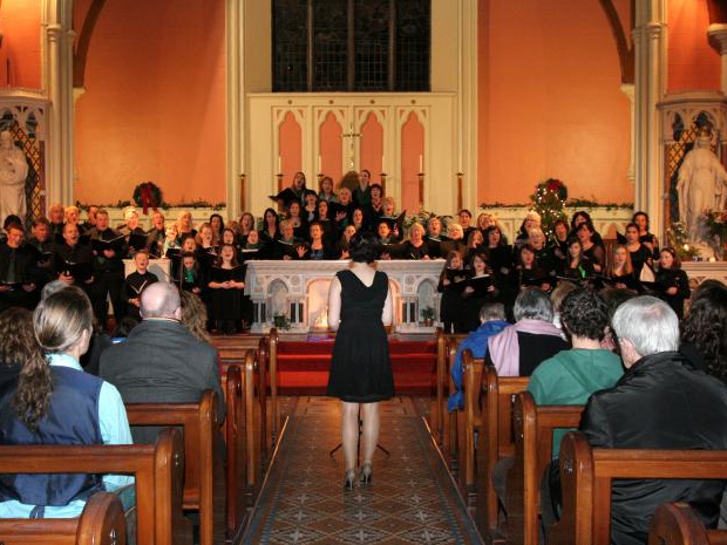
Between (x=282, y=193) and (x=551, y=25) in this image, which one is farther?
(x=551, y=25)

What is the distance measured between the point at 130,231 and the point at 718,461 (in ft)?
31.8

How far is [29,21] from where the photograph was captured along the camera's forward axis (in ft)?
43.8

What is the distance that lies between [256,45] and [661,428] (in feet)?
46.5

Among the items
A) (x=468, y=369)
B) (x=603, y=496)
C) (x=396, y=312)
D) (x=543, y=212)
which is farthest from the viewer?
(x=543, y=212)

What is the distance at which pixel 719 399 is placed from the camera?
10.3 ft

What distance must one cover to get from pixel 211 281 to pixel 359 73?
22.2 feet

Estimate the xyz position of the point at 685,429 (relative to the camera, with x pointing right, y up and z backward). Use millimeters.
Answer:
(1007, -492, -3100)

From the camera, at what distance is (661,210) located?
1331 centimetres

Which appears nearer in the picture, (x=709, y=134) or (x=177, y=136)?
(x=709, y=134)

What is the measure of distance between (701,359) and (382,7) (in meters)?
13.5

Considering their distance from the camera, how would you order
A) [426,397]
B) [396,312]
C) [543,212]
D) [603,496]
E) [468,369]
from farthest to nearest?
1. [543,212]
2. [396,312]
3. [426,397]
4. [468,369]
5. [603,496]

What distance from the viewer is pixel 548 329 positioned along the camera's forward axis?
514 centimetres

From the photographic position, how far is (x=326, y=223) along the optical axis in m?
12.3

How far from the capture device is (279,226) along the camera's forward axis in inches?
482

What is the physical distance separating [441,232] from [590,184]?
455 cm

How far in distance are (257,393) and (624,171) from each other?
1135 centimetres

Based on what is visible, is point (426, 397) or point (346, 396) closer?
point (346, 396)

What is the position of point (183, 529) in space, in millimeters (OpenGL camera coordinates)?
(-652, -931, -3557)

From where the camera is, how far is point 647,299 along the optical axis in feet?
11.2

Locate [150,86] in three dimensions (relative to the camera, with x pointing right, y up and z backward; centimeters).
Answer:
(-364, 319, -1679)

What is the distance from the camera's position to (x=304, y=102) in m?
16.1

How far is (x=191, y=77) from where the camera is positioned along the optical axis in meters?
16.8
